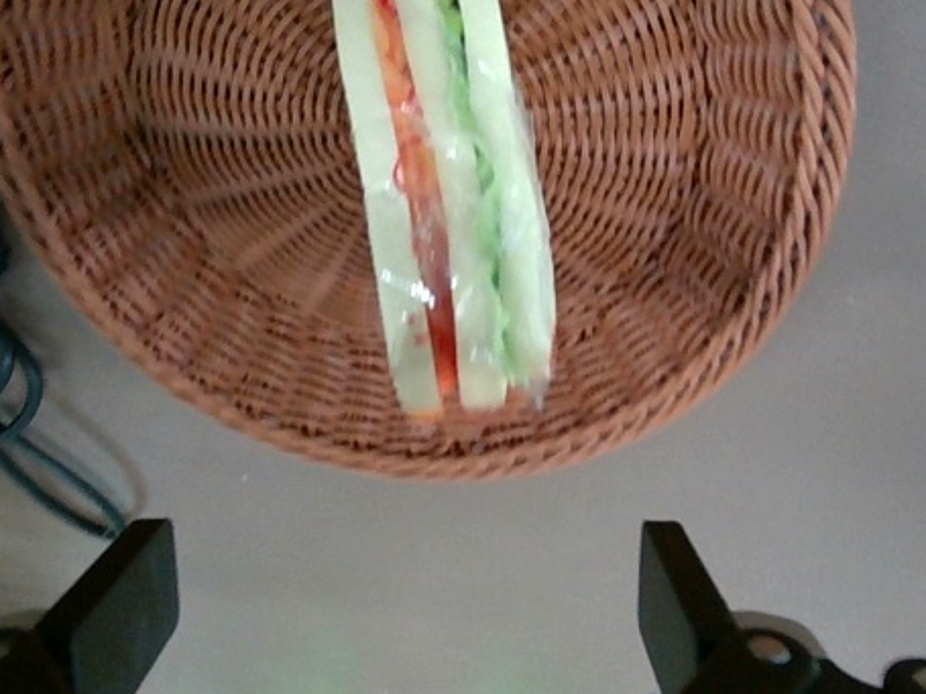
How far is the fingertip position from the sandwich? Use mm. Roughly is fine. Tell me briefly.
The sandwich sits 107 mm from the gripper's fingertips.

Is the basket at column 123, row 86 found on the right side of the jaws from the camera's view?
Nope.

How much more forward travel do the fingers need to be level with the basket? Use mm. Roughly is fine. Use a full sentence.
The fingertips would draw even with the basket after a forward move of 159 mm.

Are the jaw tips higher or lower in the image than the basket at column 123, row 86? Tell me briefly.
In the image, the jaw tips appear lower than the basket at column 123, row 86.

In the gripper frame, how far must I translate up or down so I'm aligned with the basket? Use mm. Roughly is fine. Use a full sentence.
In the wrist view, the vertical jog that puts the tool tip in line with the basket is 102 mm up.

